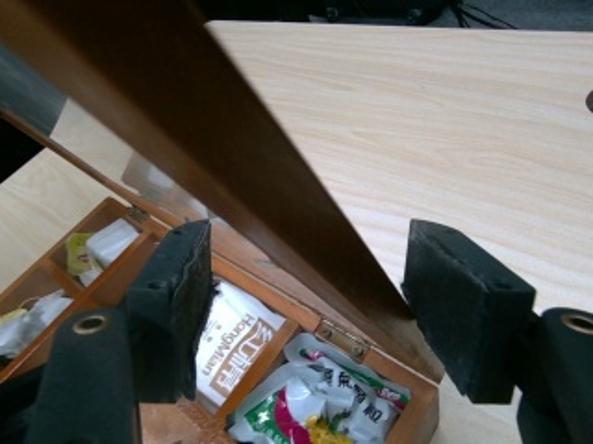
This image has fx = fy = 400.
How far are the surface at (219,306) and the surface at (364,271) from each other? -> About 6.1 inches.
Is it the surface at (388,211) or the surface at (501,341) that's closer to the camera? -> The surface at (501,341).
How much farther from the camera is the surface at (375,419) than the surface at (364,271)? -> About 3.4 inches.
